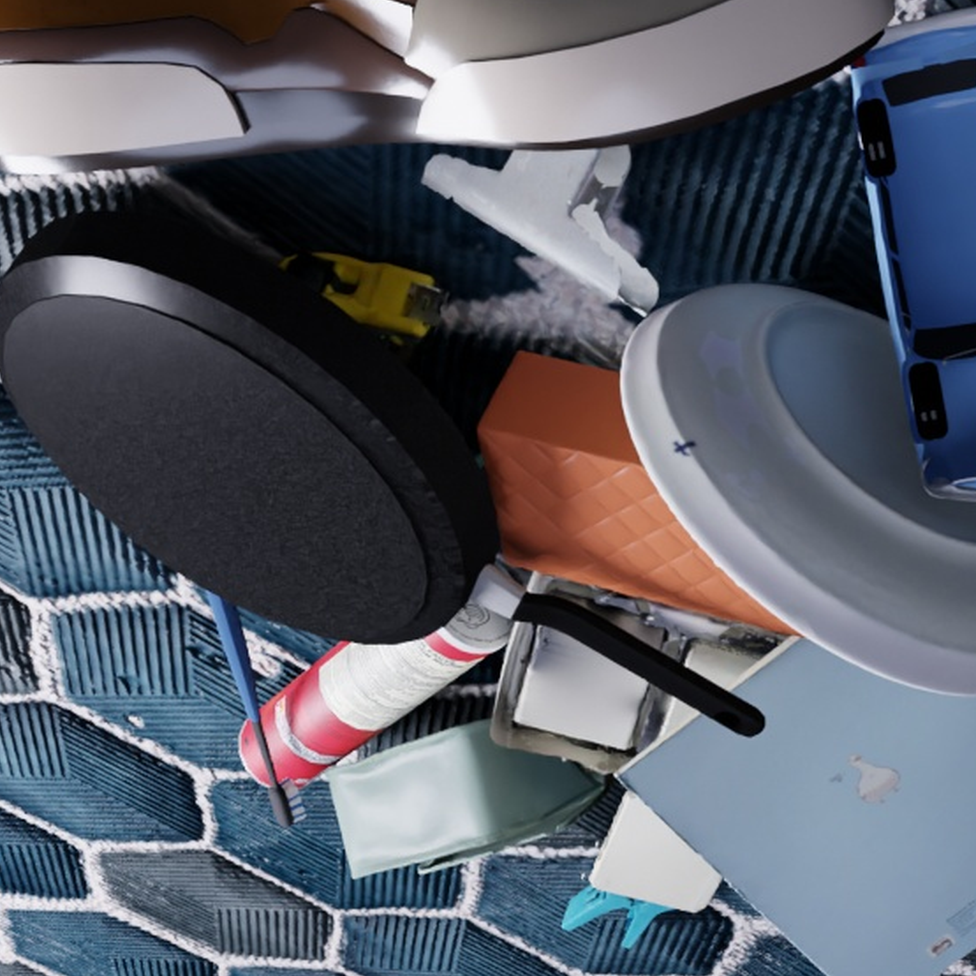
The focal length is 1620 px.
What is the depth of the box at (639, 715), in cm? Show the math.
Edges: (662, 629), (596, 889)
Actual size across the line of sight ≈ 12.7 cm
Size in the image = √((662 − 596)² + (889 − 629)²) = 268 px
Depth = focal length × actual size ÷ size in the image = 1620 × 12.7 ÷ 268 = 76.8 cm
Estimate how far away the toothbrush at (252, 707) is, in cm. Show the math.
Edges: (213, 592), (292, 824)
Actual size across the line of sight ≈ 12.5 cm
Size in the image = √((292 − 213)² + (824 − 592)²) = 245 px
Depth = focal length × actual size ÷ size in the image = 1620 × 12.5 ÷ 245 = 82.7 cm
